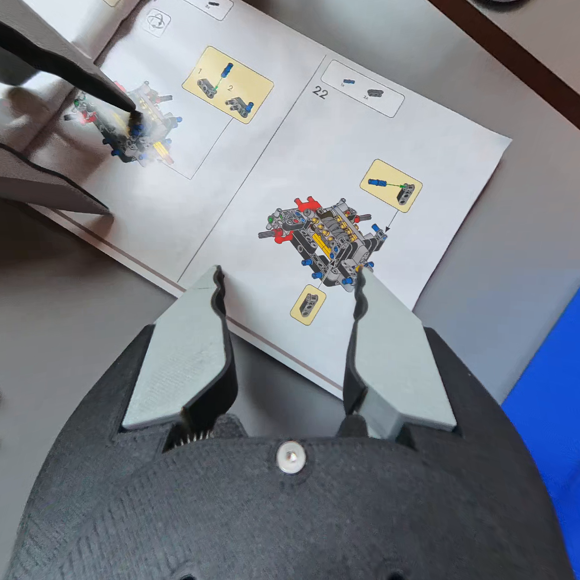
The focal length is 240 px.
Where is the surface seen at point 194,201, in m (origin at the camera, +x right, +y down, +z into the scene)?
(-0.061, -0.057, 0.155)

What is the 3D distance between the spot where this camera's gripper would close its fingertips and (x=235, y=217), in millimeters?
47

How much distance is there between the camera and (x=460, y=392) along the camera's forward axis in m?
0.07

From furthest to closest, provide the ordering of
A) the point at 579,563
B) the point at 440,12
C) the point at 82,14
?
the point at 440,12
the point at 82,14
the point at 579,563

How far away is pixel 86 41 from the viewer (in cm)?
15.4

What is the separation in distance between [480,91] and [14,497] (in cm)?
39.0

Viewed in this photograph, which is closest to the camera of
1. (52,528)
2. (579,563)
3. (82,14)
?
(52,528)

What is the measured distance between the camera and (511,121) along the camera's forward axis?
0.17 metres

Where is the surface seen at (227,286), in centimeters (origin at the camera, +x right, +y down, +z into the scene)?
(-3.9, -0.2, 15.1)

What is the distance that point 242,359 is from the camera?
0.15 m

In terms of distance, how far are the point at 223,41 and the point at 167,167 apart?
0.10m

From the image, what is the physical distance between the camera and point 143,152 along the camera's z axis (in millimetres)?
157

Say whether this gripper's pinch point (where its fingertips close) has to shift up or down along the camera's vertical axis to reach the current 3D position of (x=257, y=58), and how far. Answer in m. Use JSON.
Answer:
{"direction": "up", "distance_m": 0.141}

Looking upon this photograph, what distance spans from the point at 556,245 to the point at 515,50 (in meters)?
0.14

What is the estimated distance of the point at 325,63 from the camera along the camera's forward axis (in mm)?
164

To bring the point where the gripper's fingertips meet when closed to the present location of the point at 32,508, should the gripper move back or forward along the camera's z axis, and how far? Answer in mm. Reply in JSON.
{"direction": "back", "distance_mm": 107}

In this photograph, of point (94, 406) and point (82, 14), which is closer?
point (94, 406)

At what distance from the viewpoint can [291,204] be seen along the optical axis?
156 millimetres

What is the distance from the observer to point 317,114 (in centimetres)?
16.1

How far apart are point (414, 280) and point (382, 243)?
3.0 centimetres

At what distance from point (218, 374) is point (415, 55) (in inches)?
9.40

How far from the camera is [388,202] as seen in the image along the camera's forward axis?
0.16 m

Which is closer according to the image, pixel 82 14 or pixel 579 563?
pixel 579 563

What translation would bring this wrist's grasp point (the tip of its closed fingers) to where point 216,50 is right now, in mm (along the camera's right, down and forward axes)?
(-49, -147, 10)

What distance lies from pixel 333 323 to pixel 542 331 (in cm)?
13.3

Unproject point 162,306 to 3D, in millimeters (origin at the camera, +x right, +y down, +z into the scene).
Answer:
(-80, 10, 153)
